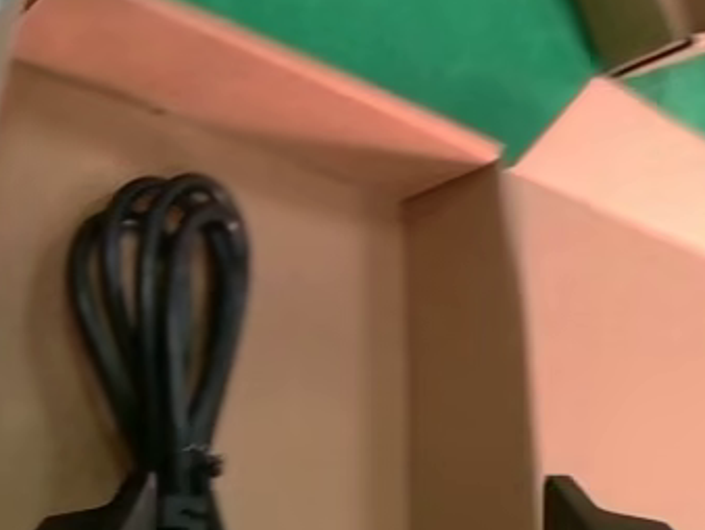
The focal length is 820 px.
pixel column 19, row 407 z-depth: 0.218 m.
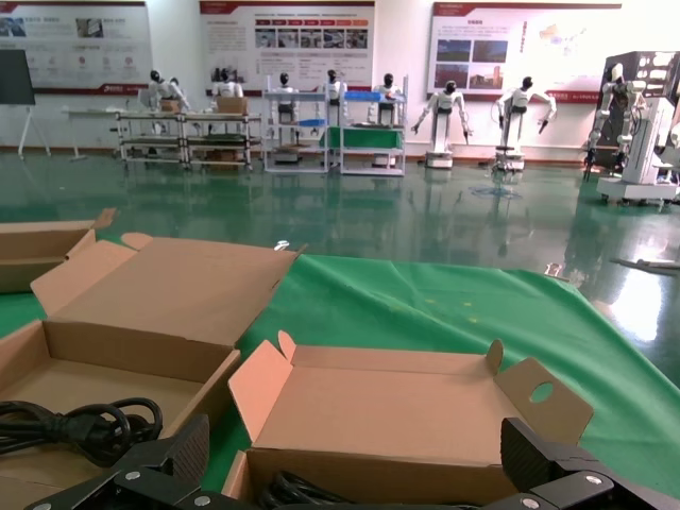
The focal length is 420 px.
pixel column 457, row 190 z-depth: 4.982 m.
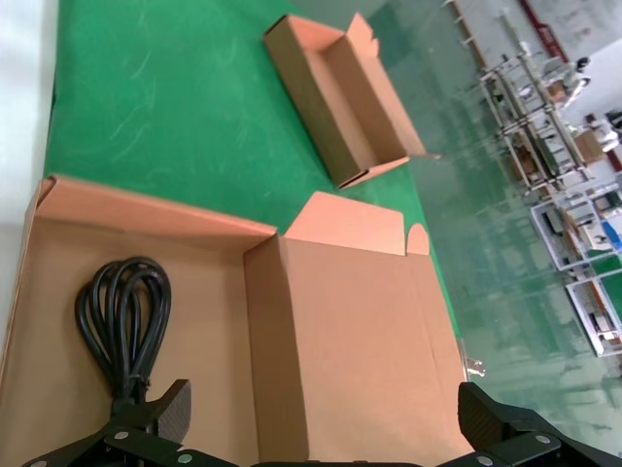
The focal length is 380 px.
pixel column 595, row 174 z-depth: 4.967 m.
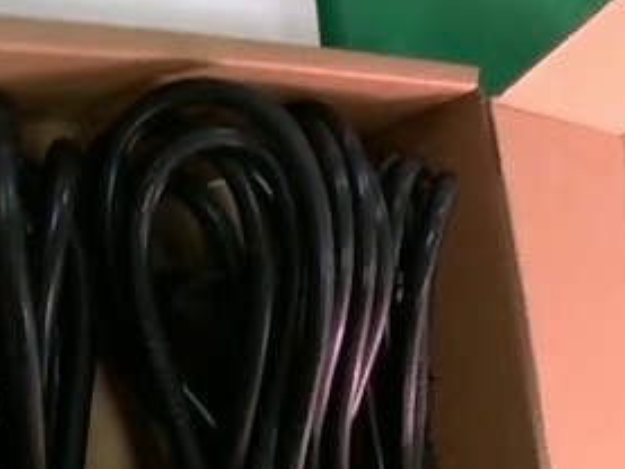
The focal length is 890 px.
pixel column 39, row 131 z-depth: 0.209 m.
